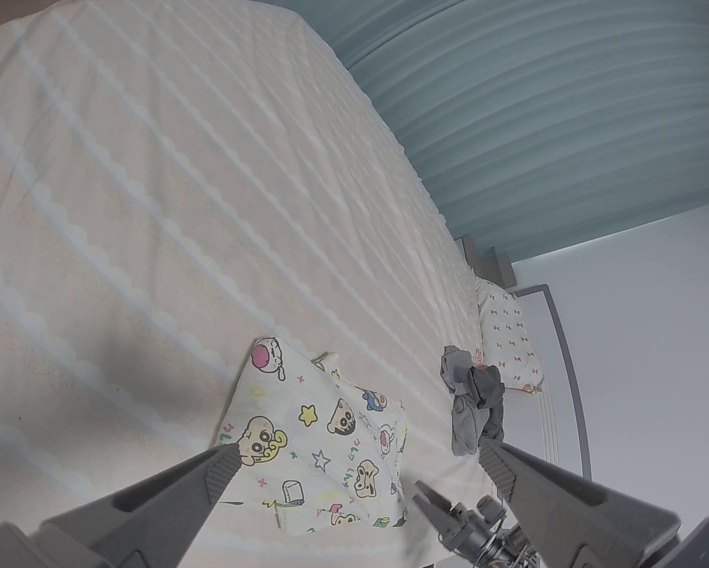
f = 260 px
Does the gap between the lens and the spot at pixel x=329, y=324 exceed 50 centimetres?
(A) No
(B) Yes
A
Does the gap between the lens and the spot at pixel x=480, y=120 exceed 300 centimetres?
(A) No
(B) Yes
A
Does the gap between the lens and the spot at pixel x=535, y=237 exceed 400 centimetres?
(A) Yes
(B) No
B
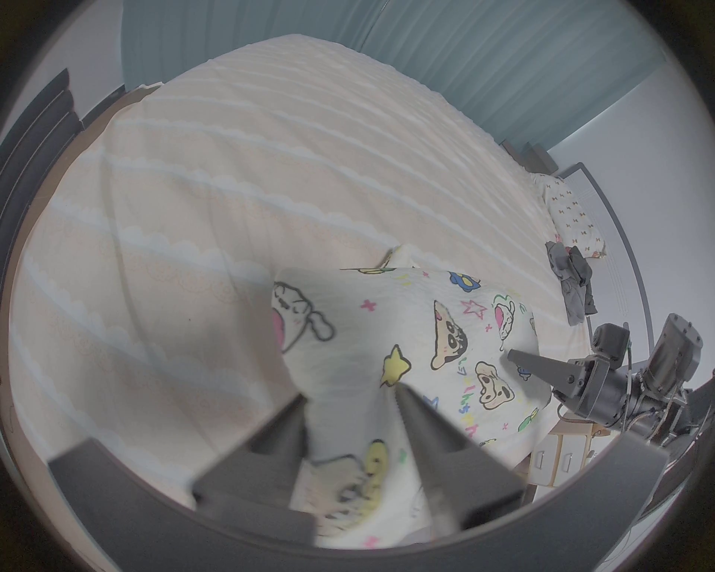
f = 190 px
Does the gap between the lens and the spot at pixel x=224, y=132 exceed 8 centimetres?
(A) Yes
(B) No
A
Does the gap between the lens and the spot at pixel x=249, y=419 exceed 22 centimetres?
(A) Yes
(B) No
B
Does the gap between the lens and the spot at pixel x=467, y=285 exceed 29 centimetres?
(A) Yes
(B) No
B
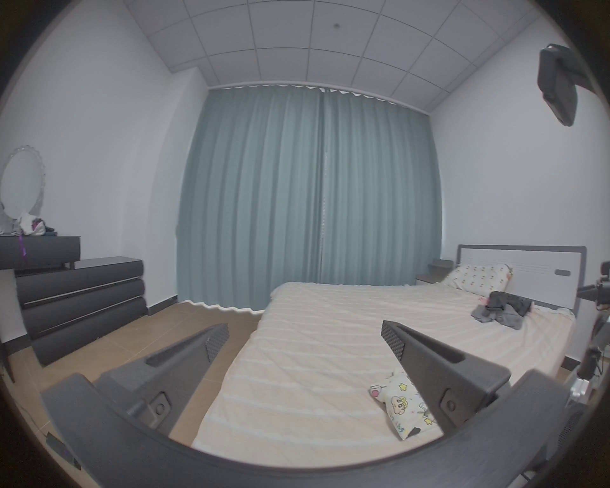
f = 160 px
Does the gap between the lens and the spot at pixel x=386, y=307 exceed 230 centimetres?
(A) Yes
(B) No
B
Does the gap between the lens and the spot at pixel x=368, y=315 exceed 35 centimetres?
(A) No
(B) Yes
B
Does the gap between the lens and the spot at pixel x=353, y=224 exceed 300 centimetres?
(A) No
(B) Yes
A
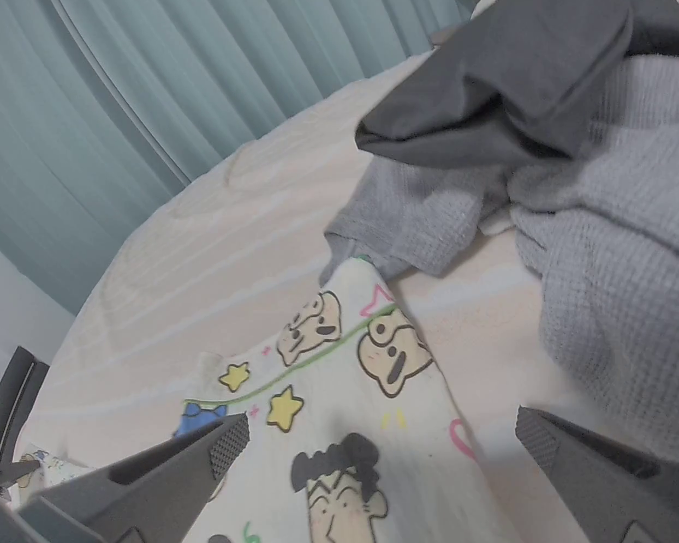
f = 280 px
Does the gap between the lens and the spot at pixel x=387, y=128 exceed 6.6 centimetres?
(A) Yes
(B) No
A
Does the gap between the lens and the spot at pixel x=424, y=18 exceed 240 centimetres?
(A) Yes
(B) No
B
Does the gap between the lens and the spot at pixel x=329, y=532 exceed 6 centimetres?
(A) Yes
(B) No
A
